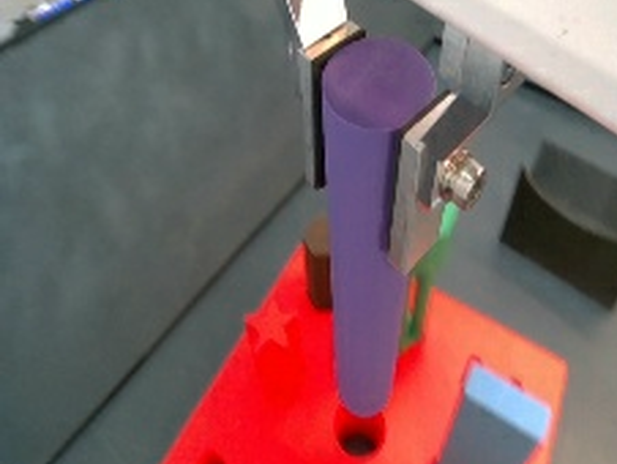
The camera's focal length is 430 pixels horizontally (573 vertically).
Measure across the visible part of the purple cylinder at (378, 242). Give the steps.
Physical size ≈ 16.0 cm
Opposite edges: (378, 39), (378, 410)
Apparent size = 410 − 39 = 371 px
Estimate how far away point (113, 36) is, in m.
0.375
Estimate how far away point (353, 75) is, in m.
0.130
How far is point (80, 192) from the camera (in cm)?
35.7
